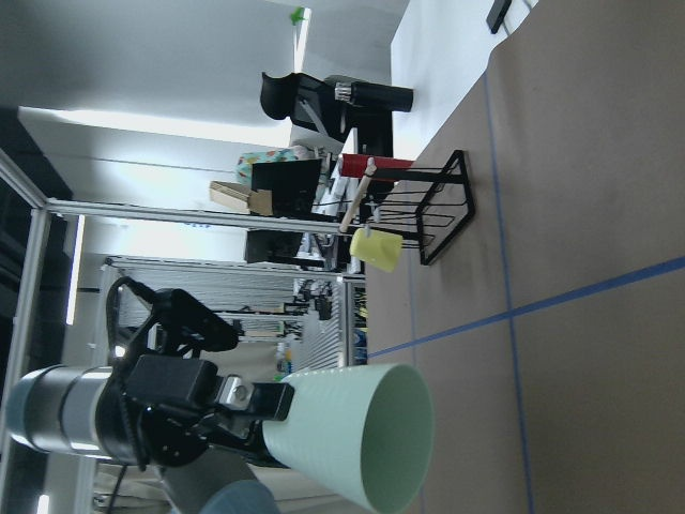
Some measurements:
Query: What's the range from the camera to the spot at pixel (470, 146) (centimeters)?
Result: Approximately 84.4 centimeters
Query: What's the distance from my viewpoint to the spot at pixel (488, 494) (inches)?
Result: Approximately 28.6 inches
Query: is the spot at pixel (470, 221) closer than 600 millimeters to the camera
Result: No
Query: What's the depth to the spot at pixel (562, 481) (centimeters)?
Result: Approximately 56.6 centimeters
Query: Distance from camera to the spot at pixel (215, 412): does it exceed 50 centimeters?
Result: No
